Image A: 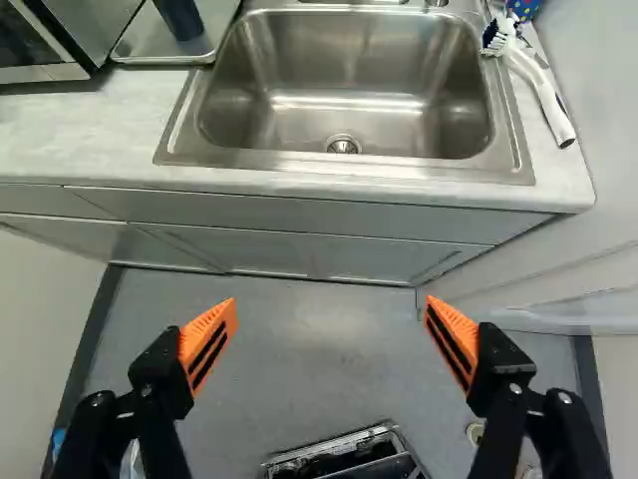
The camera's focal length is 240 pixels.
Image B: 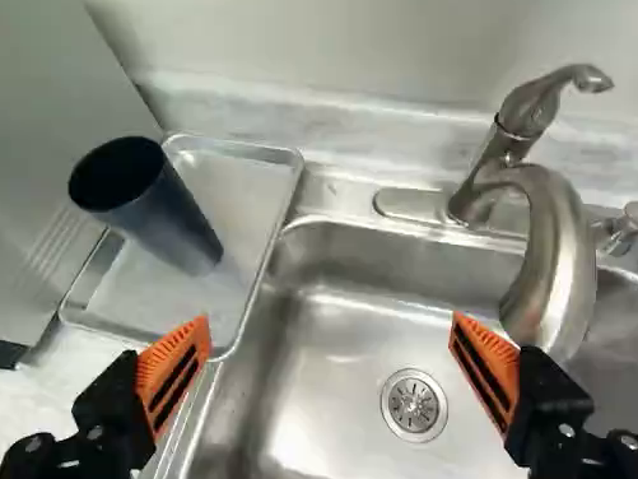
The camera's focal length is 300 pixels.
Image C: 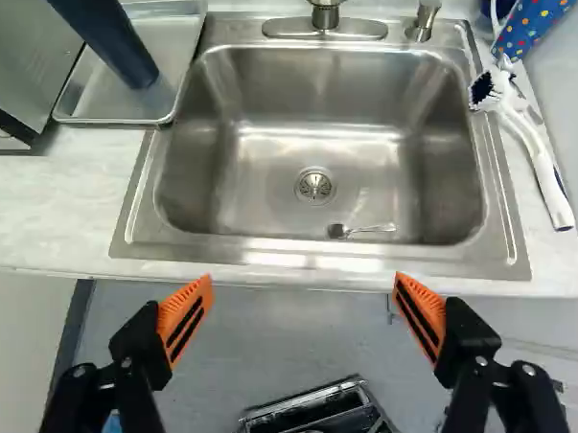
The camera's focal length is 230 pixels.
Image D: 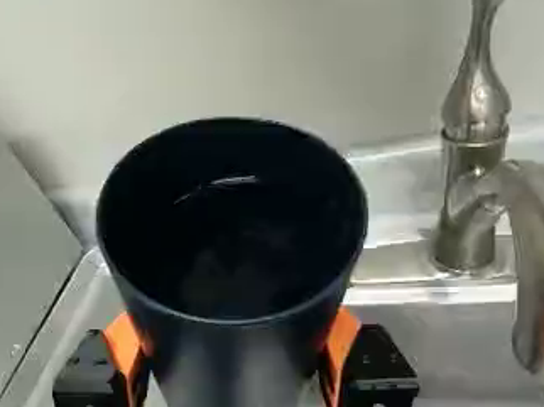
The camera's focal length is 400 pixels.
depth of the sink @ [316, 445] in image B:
0.480 m
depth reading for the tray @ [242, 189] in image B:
0.476 m
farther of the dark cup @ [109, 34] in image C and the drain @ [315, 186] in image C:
the drain
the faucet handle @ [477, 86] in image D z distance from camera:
0.325 m
